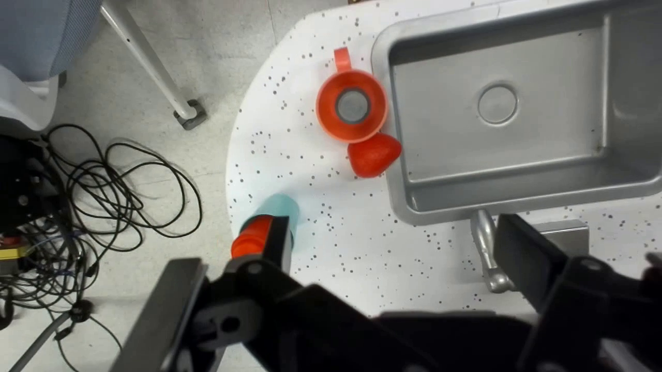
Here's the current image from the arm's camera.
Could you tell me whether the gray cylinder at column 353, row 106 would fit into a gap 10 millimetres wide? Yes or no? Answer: No
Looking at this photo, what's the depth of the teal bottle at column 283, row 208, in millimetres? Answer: Approx. 364 millimetres
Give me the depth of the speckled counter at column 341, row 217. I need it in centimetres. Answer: Approx. 38.2 centimetres
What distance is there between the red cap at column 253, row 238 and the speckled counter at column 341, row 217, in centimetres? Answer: Approx. 11.1 centimetres
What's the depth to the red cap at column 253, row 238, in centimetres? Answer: Approx. 29.9 centimetres
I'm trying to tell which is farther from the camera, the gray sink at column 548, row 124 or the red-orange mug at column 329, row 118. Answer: The gray sink
